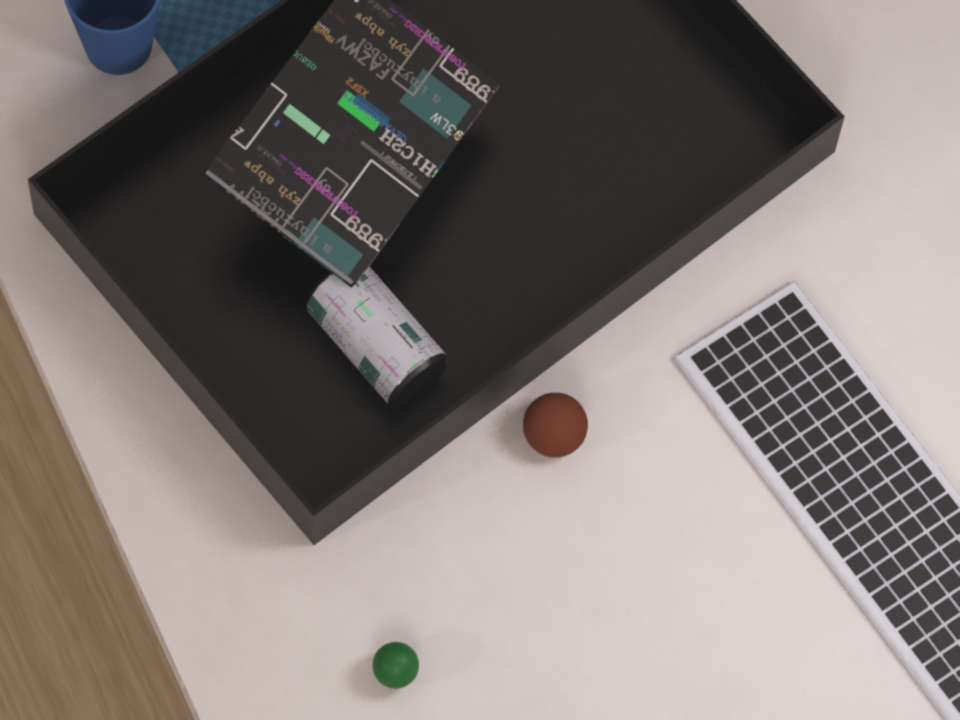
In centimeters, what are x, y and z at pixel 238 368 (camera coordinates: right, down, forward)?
(-21.2, 0.7, 344.0)

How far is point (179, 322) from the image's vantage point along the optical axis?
345.4cm

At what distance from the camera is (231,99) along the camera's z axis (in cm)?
353.7

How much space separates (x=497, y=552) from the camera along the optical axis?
3.39 metres

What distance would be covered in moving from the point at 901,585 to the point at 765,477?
0.499ft

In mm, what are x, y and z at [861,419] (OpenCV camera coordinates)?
(333, 52, 3429)

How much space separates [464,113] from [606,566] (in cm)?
42.1

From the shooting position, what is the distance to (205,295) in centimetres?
346.5

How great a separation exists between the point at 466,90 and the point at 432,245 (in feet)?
0.46

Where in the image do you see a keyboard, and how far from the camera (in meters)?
[844, 474], 3.407 meters

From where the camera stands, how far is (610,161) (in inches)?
138.85

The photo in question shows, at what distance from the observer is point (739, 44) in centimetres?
355.7

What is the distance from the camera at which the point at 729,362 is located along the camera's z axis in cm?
344.2

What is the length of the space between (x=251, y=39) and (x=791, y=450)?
60.6 cm

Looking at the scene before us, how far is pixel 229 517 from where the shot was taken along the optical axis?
339.1 cm
